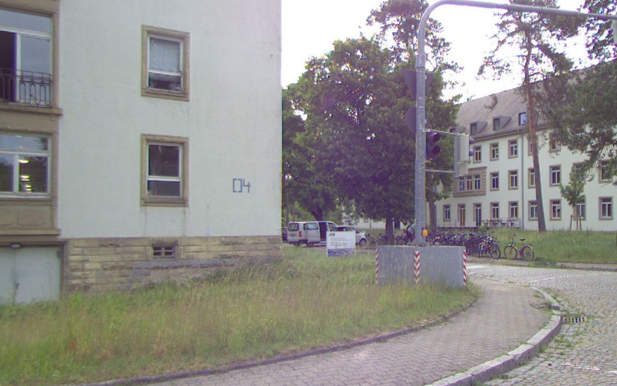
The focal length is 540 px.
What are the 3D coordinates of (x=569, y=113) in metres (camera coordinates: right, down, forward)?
(12.44, -3.66, 24.88)

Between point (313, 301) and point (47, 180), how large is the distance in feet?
38.5

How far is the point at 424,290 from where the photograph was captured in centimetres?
948

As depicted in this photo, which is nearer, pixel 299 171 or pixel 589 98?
pixel 589 98

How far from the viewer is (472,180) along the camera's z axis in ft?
220

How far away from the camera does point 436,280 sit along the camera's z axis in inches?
406

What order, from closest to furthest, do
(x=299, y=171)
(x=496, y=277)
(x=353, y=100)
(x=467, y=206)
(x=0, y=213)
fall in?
(x=496, y=277)
(x=0, y=213)
(x=353, y=100)
(x=299, y=171)
(x=467, y=206)

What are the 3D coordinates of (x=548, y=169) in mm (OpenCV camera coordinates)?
(25986, -2494, 56383)

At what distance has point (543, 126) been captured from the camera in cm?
4639

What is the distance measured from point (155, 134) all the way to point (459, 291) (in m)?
11.9

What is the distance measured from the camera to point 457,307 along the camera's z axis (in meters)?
9.11

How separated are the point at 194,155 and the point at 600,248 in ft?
55.2

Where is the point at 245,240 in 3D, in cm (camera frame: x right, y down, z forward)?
(-221, 165, 1949)

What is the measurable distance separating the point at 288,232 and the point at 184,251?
22.9m

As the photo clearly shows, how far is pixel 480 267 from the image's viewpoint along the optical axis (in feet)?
58.0

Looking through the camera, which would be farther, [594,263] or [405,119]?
[594,263]

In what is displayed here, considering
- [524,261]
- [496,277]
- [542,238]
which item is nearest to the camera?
[496,277]

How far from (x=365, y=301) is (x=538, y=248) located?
18.0 metres

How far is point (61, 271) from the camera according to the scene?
17121 mm

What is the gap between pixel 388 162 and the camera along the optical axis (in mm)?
31682

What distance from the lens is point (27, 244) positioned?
16980 millimetres

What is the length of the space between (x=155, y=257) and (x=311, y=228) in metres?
23.5
